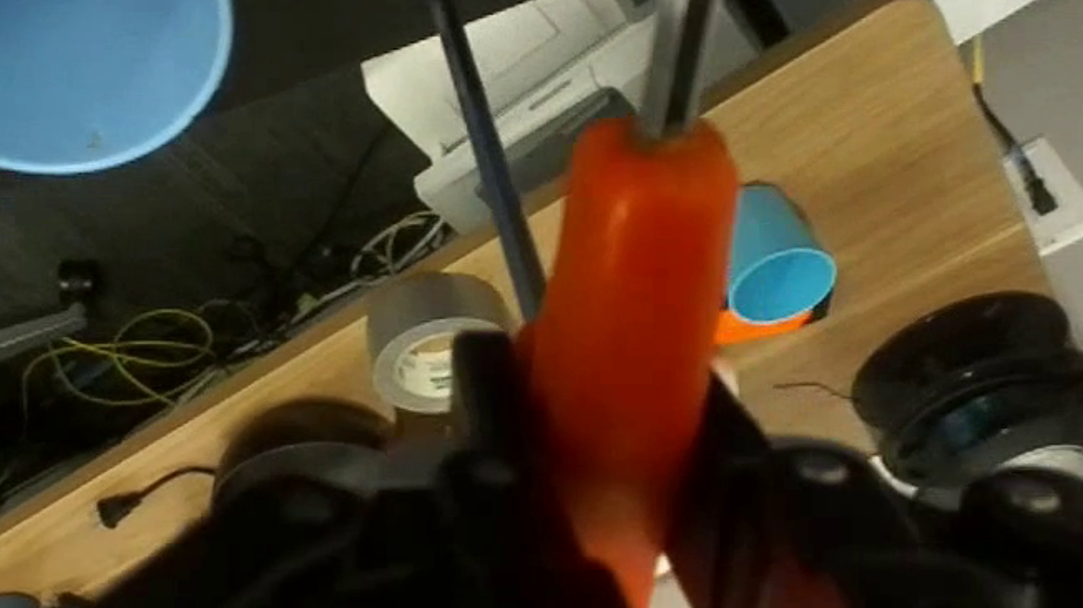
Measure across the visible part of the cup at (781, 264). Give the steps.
True size ≈ 8.9 cm
Edges: (779, 322), (785, 195)
Size in the image = √((785 - 779)² + (322 - 195)²) = 127 px
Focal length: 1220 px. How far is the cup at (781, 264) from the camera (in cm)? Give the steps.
Depth = focal length × true size / size in the image = 1220 × 8.9 / 127 = 85.5 cm
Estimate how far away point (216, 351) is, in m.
1.823
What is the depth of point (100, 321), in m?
1.764
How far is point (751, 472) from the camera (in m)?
0.137
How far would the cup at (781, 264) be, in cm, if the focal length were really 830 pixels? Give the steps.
Depth = focal length × true size / size in the image = 830 × 8.9 / 127 = 58.2 cm
